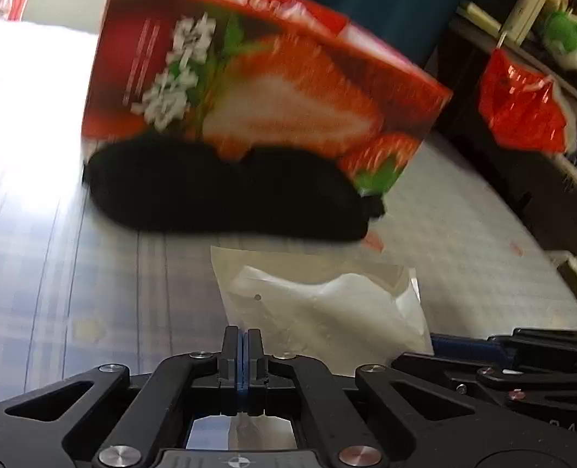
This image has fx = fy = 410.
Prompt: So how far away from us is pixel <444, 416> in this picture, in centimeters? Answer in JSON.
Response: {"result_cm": 7.9}

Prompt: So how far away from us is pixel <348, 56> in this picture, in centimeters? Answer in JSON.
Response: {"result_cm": 29.3}

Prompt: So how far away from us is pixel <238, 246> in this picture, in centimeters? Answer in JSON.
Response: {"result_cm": 26.3}

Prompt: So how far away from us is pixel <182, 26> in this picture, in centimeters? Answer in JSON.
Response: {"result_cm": 23.7}

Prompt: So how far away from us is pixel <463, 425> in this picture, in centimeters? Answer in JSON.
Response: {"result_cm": 6.6}

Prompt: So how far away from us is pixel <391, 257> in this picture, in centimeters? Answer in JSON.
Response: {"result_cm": 33.9}

